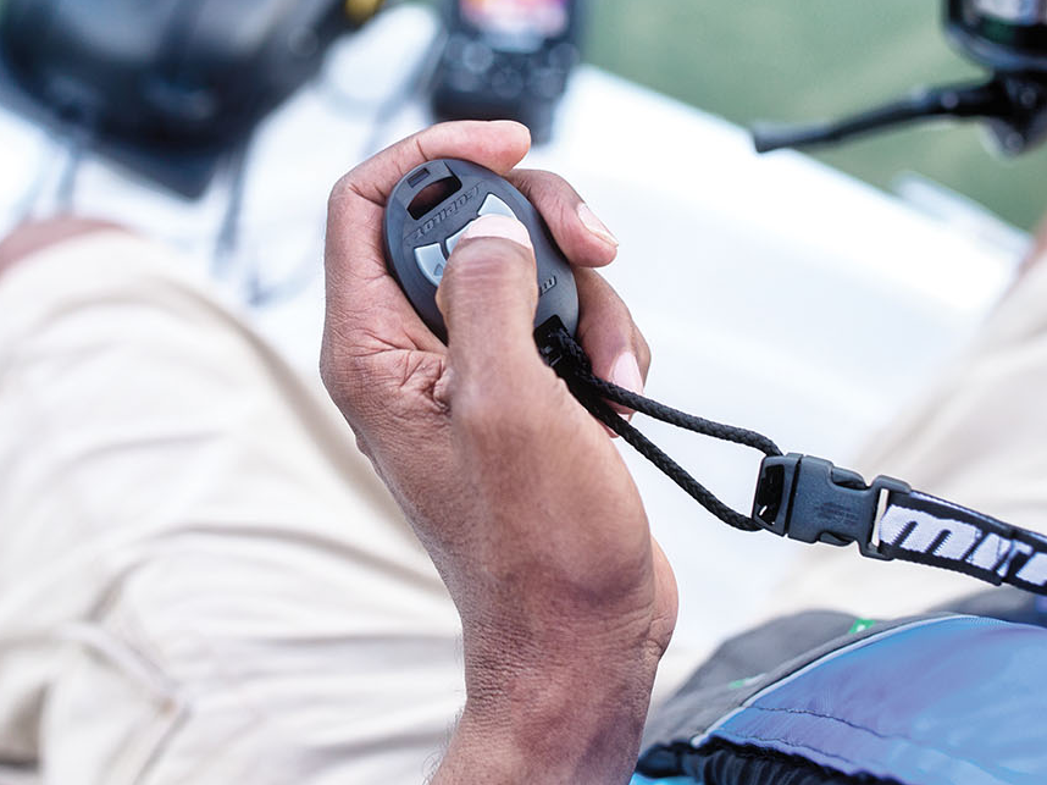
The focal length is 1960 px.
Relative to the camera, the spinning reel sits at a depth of 80.8 centimeters.
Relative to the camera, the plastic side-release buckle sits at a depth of 56.2 centimeters.
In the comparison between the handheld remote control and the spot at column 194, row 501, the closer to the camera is the handheld remote control.
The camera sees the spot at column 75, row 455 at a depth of 83.4 centimeters.
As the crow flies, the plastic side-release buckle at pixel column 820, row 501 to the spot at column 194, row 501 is 33.6 centimeters.
